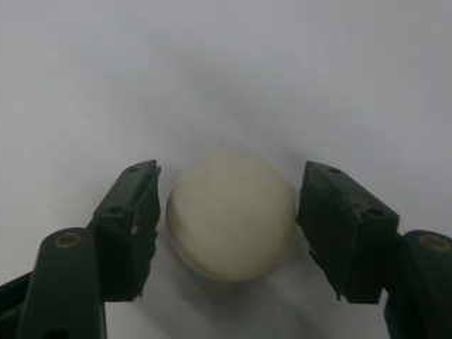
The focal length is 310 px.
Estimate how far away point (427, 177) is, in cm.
12.2
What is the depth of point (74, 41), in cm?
14.0
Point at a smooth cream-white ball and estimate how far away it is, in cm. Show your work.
Position in the image: (230, 201)
Edge pixels: (167, 217), (294, 217)
Size in pixels = 294 - 167 = 127 px
Physical size ≈ 3.3 cm
Distance = focal length · physical size / size in pixels = 310 · 3.3 / 127 = 8.1 cm
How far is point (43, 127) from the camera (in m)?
0.13
